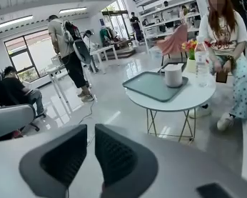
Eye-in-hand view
**Question:** Camera-wise, the cup seen at (172,76) or pixel (155,13), which is closer? Tell me briefly.
**Answer:** The cup seen at (172,76), it seems.

**Question:** Which is further off, pixel (161,23) or pixel (151,47)? Answer in a sentence.
**Answer:** I think pixel (151,47).

**Question:** What depth does the camera see pixel (16,11) at? Answer in a sentence.
**Answer:** The depth is 4.2 feet.

**Question:** Pixel (11,122) further away than pixel (78,68)? Yes or no?
**Answer:** no

**Question:** How far away from the viewer does pixel (57,1) sit? Tell me briefly.
**Answer:** About 6.4 feet.

